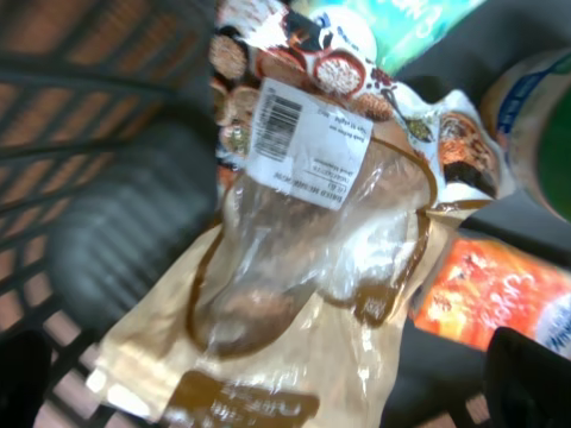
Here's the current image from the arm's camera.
Question: Estimate how far from the lens the spot at (533, 289) is. Tell me briefly.
Answer: Roughly 19.3 cm from the viewpoint.

Question: Work out which of the spot at (568, 378) and the spot at (545, 138) is closer to the camera. Tell me briefly.
Answer: The spot at (568, 378), by the look of it.

Question: Where along the depth axis is the spot at (151, 57), counting from the camera? Tell me briefly.
Answer: 13.4 cm or so.

Question: Which one's nearer, the spot at (568, 308) or the spot at (14, 200)? Answer in a sentence.
Answer: That would be the spot at (14, 200).

Question: Next, the distance between the spot at (545, 138) and the spot at (533, 289). Tell me briefly.
Answer: Around 8.3 cm.

Question: camera to the spot at (2, 155) distance pls
Answer in a sentence.
Answer: The spot at (2, 155) sits about 11.4 cm away.

